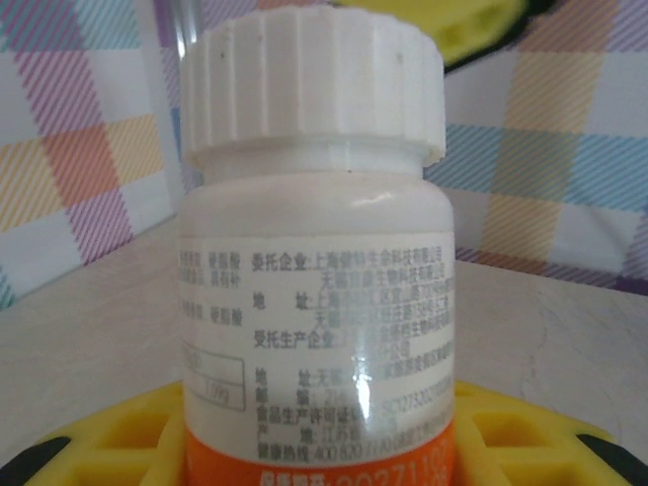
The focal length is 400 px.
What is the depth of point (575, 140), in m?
0.48
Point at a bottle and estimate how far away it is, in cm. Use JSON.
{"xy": [316, 245], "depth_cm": 4.9}
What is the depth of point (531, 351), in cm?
37.2
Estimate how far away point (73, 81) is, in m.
0.48
